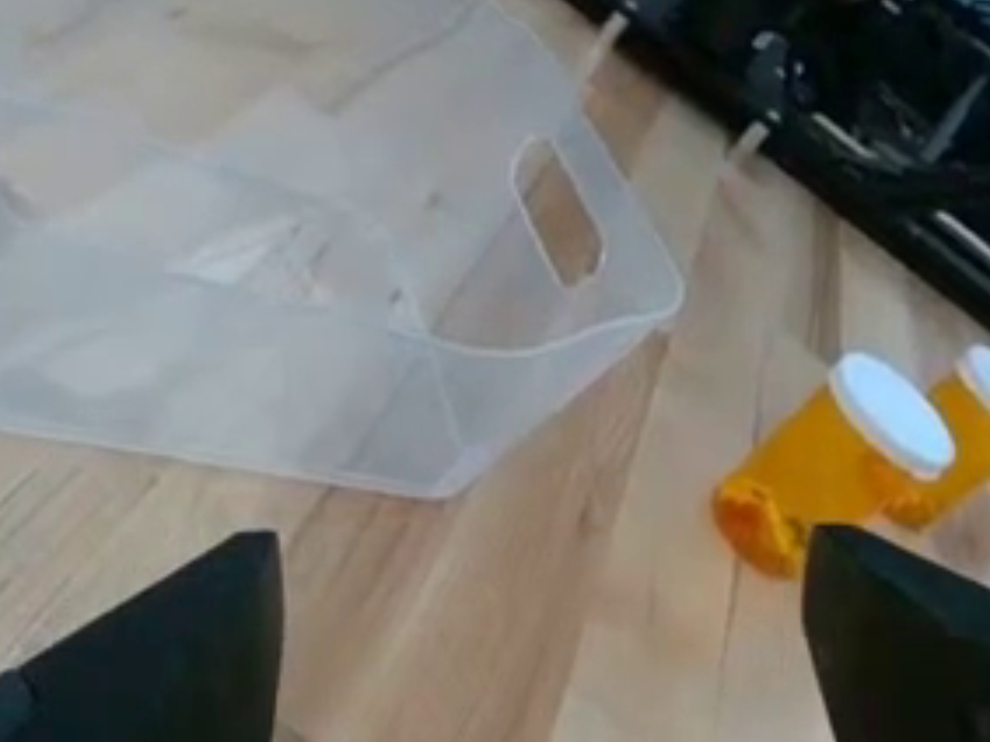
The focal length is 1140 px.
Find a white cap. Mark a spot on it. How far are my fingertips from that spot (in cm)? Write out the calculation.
Where the fingertips would meet: at (558, 579), depth ~ 11.0 cm
White cap: at (883, 404), depth ~ 34.3 cm
Ahead = object depth - fingertip depth = 34.3 - 11.0 = 23.3 cm
Right of the fingertips ~ 12.0 cm
Down from the fingertips ~ -1.2 cm
Distance = sqrt(ahead**2 + right**2 + down**2) = sqrt(23.3**2 + 12.0**2 + (-1.2)**2) = 26.2 cm
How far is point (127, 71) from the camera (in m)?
0.36
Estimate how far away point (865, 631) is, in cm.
9.3
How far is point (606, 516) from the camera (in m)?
0.34
